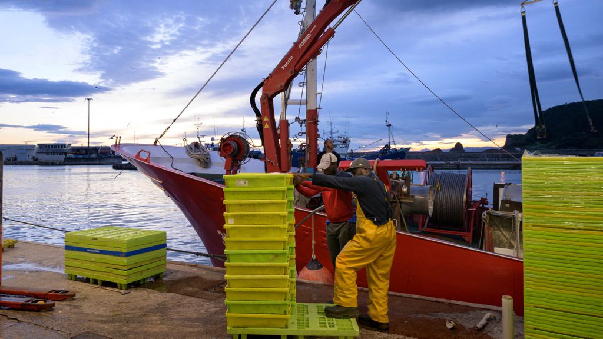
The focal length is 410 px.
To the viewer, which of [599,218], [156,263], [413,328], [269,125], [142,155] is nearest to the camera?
[599,218]

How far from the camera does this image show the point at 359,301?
5184mm

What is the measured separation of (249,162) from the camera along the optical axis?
49.8 feet

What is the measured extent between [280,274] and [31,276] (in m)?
4.42

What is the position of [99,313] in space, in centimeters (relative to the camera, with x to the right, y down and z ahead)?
(-230, 164, 461)

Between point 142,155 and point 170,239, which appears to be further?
point 170,239

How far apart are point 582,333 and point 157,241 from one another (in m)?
5.16

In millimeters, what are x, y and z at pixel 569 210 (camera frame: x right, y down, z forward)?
(2282, 354, 3455)

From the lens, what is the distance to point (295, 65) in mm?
8266

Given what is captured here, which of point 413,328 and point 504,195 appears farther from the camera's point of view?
point 504,195

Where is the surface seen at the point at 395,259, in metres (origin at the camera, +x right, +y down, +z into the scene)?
(1.45, 1.39, 6.26)

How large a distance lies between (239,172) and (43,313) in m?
7.07

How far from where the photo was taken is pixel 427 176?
29.5 ft

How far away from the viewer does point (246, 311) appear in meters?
3.90

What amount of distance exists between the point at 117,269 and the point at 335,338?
10.4 feet

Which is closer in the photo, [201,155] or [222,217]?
[222,217]

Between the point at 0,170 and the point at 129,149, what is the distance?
7095mm

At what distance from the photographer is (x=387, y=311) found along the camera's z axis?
13.8 ft

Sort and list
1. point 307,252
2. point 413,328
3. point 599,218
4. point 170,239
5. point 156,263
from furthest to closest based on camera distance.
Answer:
1. point 170,239
2. point 307,252
3. point 156,263
4. point 413,328
5. point 599,218

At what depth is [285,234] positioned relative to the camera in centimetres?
397

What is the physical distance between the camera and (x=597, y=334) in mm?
3387

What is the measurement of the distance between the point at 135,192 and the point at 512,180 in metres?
57.7

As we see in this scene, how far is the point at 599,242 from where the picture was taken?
3373 mm
